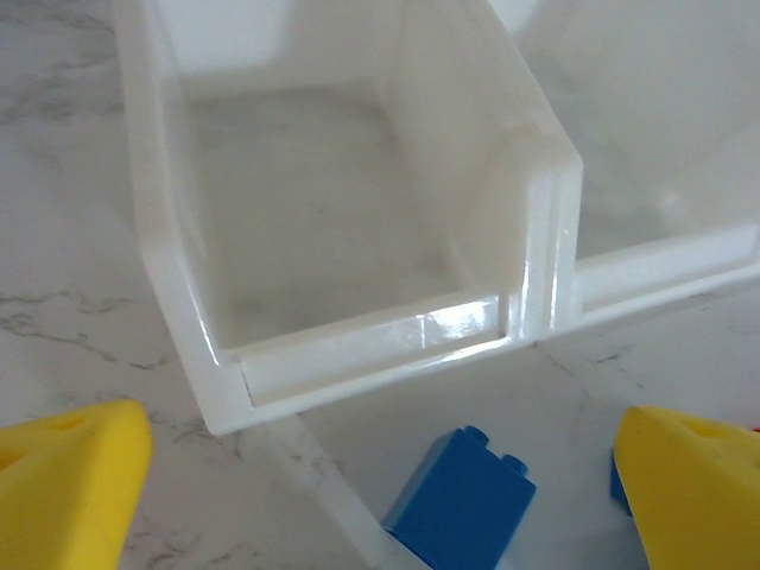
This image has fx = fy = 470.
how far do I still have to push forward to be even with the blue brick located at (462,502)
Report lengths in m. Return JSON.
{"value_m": 0.025}
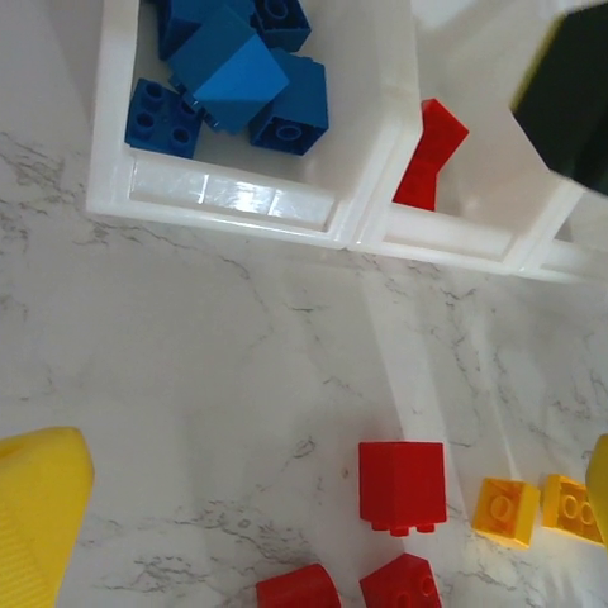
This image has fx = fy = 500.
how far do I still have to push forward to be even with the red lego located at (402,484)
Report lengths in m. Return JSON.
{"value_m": 0.094}
